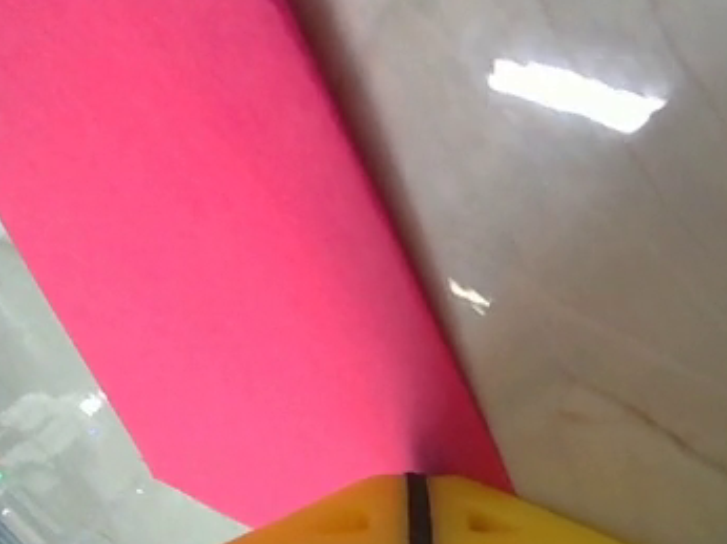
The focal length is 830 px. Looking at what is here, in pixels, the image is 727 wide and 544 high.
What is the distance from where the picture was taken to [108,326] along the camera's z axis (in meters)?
0.137

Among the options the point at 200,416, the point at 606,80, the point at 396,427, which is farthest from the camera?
the point at 200,416

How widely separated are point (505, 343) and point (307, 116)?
1.04 inches

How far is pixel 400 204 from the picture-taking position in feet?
0.234

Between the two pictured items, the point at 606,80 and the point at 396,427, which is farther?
the point at 396,427

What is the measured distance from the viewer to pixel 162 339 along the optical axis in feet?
0.405

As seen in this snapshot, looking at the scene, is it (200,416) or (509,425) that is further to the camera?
(200,416)

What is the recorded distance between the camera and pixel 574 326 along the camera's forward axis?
65 millimetres

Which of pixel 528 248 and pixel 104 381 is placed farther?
pixel 104 381

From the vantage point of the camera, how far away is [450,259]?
7.1 centimetres

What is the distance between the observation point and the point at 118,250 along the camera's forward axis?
4.61 inches

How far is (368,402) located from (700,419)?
4.0cm

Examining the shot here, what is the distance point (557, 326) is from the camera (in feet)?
0.219

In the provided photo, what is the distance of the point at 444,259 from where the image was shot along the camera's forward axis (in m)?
0.072

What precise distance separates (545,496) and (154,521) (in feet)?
0.421

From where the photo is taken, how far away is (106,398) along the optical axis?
0.530 ft

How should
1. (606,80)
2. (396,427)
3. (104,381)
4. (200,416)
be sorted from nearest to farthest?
(606,80) → (396,427) → (200,416) → (104,381)

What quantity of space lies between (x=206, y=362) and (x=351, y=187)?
0.051 metres

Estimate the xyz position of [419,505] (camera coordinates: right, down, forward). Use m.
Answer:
(0.006, 0.023, 0.083)

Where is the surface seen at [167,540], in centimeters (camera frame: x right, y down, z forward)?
(-4.3, 5.9, 19.0)

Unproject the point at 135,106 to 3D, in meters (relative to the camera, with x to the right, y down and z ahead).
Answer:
(-0.025, -0.019, 0.093)
